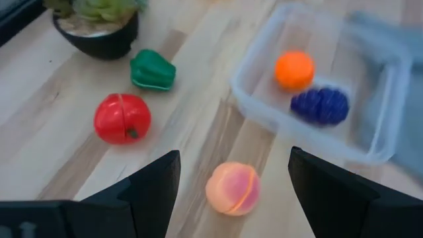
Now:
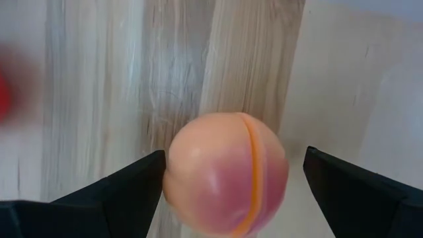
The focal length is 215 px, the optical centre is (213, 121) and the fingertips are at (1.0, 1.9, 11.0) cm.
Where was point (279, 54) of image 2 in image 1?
[262, 152]
